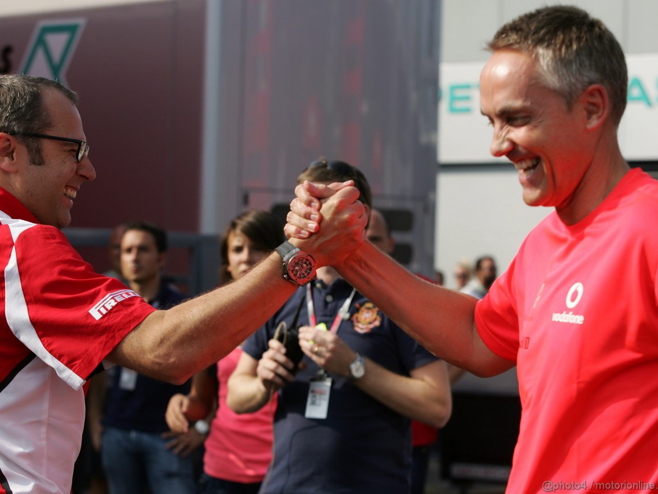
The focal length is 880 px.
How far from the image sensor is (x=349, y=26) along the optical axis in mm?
5179

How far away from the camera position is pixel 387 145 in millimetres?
5226

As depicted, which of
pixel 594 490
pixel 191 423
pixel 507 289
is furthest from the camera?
pixel 191 423

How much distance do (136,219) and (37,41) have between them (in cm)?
126

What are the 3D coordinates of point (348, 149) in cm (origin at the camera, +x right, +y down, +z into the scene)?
(11, -57, 514)

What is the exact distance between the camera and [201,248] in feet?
16.3

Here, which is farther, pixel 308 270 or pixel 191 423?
pixel 191 423

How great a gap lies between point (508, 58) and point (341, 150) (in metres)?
3.27

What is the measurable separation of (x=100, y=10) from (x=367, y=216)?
318 cm

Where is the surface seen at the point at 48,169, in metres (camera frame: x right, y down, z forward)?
(-0.67, -0.18, 2.11)

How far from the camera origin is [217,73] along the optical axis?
4.97 metres

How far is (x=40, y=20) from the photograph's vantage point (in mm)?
5279

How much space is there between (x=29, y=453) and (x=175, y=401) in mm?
2346

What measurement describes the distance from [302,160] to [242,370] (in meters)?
2.11

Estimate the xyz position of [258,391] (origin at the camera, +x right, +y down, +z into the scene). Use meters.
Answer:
(-0.23, 0.49, 2.96)

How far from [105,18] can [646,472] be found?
4356mm

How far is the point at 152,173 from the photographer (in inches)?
197

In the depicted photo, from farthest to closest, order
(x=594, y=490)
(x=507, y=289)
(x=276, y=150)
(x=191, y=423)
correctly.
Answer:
(x=276, y=150), (x=191, y=423), (x=507, y=289), (x=594, y=490)

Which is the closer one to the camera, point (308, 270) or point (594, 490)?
point (594, 490)

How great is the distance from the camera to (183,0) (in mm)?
5006

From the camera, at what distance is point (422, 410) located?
2748 millimetres

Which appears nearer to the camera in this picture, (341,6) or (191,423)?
(191,423)

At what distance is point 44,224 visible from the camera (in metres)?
2.09
